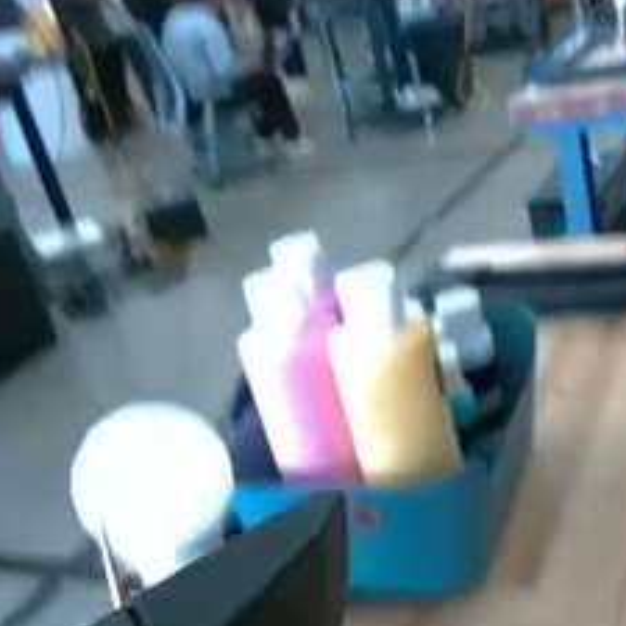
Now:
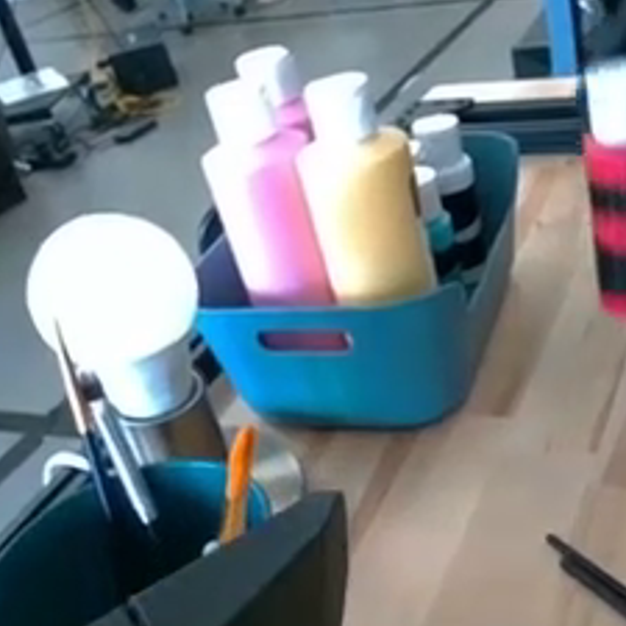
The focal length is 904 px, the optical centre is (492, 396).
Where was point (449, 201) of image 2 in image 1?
[471, 376]
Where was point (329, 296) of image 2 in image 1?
[357, 474]
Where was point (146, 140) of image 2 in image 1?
[174, 287]
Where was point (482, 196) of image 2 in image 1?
[503, 369]
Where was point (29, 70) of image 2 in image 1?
[67, 223]
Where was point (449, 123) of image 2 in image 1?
[471, 299]
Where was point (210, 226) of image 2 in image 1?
[241, 399]
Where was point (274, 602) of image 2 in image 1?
on the gripper
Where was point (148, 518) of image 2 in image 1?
out of view
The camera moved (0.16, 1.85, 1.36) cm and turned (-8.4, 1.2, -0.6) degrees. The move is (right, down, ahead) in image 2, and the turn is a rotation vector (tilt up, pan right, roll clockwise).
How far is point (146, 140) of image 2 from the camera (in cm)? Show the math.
Match in image 1: (174, 287)
Lens distortion: small
With the camera's turn undone = (174, 287) rotated by (8.4, -1.2, 0.6) degrees = (145, 144)
Disparity in y = 144 - 140 = 4 px, too small to triangulate
Depth ~ 381.1 cm
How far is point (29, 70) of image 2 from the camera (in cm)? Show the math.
Match in image 1: (67, 223)
Lens distortion: small
With the camera's turn undone = (67, 223) rotated by (8.4, -1.2, 0.6) degrees = (28, 73)
Disparity in y = 73 - 70 = 3 px, too small to triangulate
Depth ~ 396.3 cm
